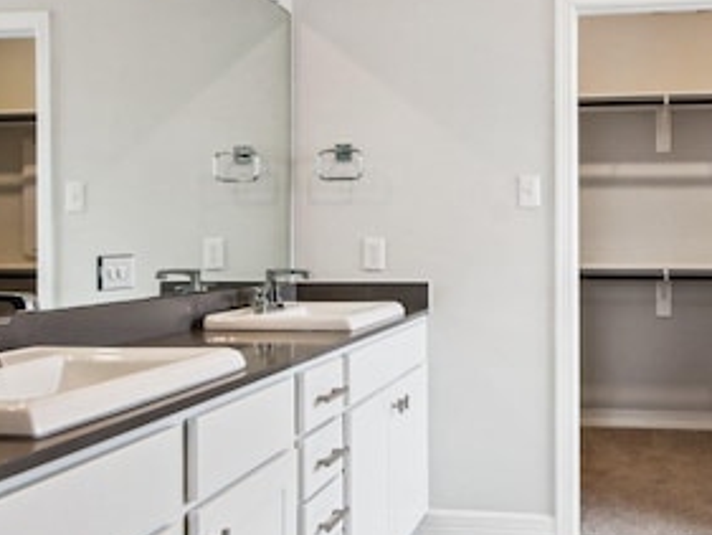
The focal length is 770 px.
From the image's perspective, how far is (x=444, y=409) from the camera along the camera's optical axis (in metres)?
2.74

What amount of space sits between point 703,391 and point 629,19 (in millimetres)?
2121

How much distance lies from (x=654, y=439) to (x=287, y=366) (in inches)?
113

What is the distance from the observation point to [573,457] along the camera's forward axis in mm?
2569

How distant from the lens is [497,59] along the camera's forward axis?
8.64 feet

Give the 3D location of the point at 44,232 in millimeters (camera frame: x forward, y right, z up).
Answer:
(1876, -664, 80)

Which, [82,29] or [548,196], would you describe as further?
[548,196]

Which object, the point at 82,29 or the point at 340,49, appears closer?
the point at 82,29

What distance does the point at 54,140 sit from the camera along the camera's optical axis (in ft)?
6.20

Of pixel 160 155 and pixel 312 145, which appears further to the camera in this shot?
pixel 312 145

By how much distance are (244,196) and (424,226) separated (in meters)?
0.62

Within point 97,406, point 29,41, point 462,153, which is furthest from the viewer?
point 462,153

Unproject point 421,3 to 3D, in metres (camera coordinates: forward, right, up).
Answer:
(2.73, 0.25, 0.94)

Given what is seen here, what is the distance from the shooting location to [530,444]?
8.64 feet

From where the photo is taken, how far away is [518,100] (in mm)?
2608

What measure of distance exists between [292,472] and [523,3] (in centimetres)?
178

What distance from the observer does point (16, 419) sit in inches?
40.9

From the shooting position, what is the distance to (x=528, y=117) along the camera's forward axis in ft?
8.52

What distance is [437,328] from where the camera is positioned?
2.74 meters

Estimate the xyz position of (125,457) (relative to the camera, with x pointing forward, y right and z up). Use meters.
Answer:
(1.16, -0.31, -0.26)

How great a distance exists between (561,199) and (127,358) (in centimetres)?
155

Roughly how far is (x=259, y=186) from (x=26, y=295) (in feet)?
3.33

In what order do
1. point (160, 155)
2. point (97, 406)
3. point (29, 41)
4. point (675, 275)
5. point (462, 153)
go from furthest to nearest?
1. point (675, 275)
2. point (462, 153)
3. point (160, 155)
4. point (29, 41)
5. point (97, 406)
